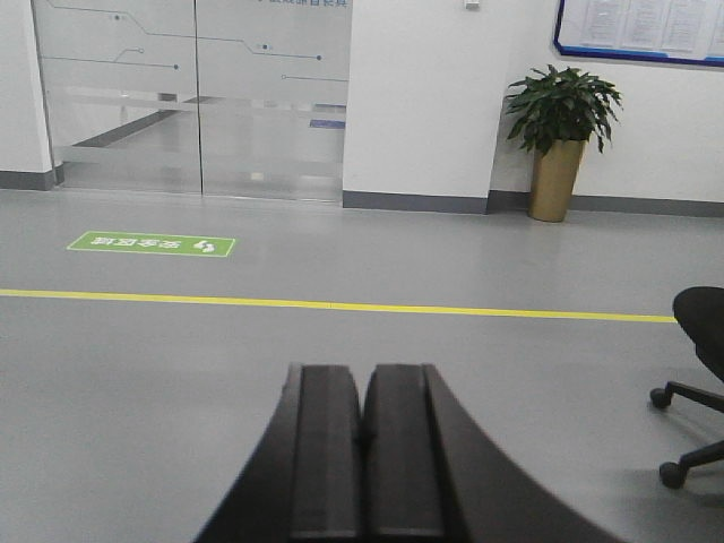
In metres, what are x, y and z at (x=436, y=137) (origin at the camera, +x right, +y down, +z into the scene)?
(0.445, -0.704, 3.393)

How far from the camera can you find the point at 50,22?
315.0 cm

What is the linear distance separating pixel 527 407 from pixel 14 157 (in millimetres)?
3226

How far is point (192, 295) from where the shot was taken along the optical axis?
7.265 ft

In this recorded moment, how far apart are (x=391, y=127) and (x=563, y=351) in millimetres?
1849

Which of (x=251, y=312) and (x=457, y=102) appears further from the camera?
(x=457, y=102)

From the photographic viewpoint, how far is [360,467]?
0.091 meters

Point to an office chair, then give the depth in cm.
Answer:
(706, 324), 134.0 cm

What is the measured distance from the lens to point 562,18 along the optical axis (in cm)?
334.3

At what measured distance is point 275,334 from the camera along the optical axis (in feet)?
6.475

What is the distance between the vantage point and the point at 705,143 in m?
3.612

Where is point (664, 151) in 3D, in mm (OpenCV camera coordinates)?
(1937, -657, 3616)

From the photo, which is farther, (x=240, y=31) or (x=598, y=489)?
(x=240, y=31)

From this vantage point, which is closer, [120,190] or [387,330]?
[387,330]

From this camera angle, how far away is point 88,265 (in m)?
2.443

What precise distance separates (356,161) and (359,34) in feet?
2.365

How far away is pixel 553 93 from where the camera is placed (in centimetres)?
318.6

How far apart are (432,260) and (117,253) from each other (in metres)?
1.480
